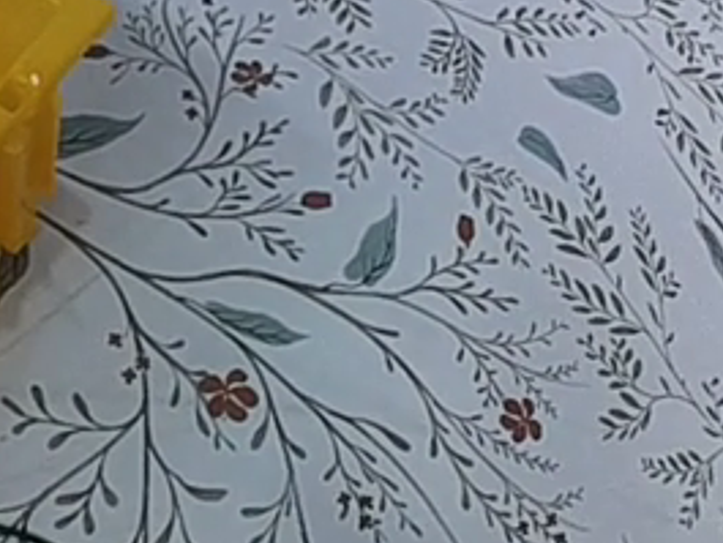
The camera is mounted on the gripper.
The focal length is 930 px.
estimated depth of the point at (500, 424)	28 cm.
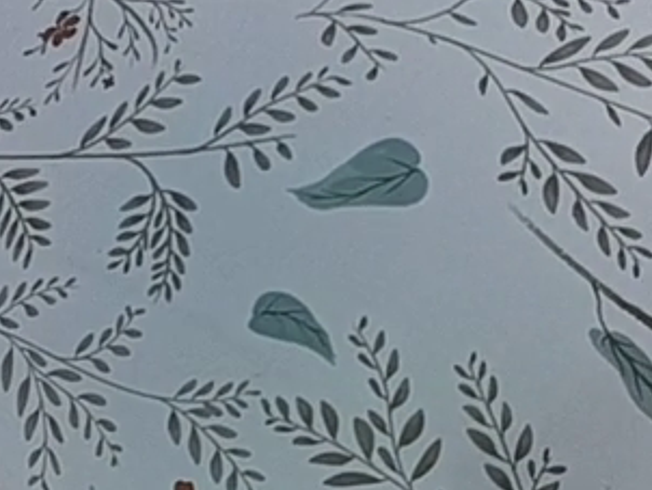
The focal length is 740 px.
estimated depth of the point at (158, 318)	18 cm.
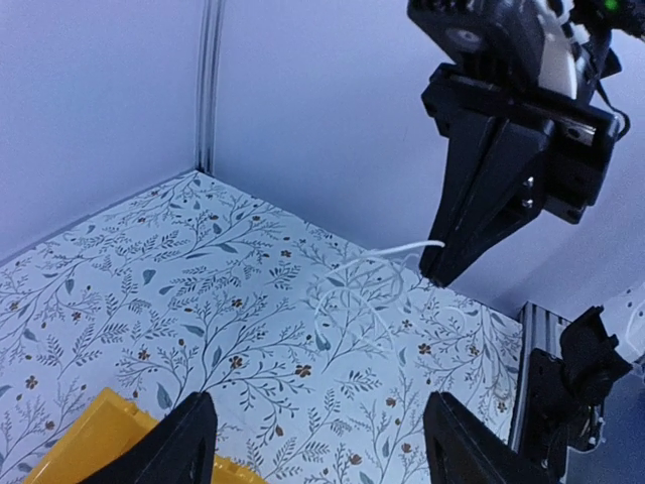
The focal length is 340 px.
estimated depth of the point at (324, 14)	48 cm.
